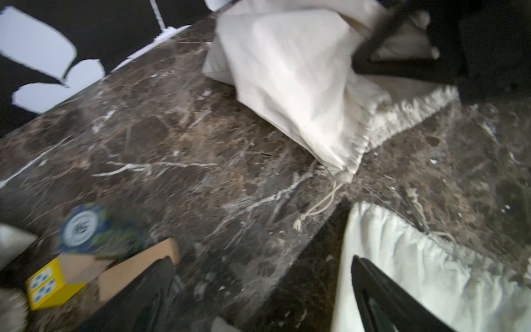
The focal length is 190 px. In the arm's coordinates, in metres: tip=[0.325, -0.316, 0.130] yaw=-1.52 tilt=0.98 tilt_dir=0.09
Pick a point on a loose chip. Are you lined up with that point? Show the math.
Loose chip: pixel (92, 227)
Spot straight below the gripper: (267, 268)
Offset right in the image ≈ -0.145 m
Offset up in the image ≈ 0.028 m
Image right, in the arm's axes = (cos(yaw), sin(yaw)) = (cos(-1.52), sin(-1.52)) = (0.051, -0.999)
Image up, in the arm's axes = (-sin(yaw), cos(yaw)) = (0.999, 0.051)
Move = offset right × image right + offset up × image up = -0.145 × (0.051, -0.999) + 0.028 × (0.999, 0.051) = (0.021, 0.146) m
Target = tip + move = (0.325, -0.316) + (0.021, 0.146) = (0.346, -0.170) m
Length of the move = √(0.021² + 0.146²) = 0.148 m
Lined up (within 0.02 m)? 0.148 ≥ 0.02, so no
